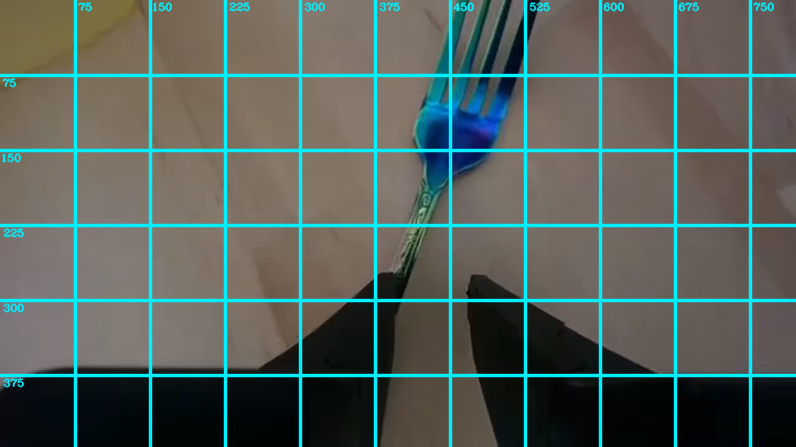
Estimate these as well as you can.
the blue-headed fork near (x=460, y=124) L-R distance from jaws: Right: 0.7 centimeters.
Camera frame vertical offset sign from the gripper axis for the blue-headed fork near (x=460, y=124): Up.
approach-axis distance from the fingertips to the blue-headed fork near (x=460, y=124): 2.1 centimeters.
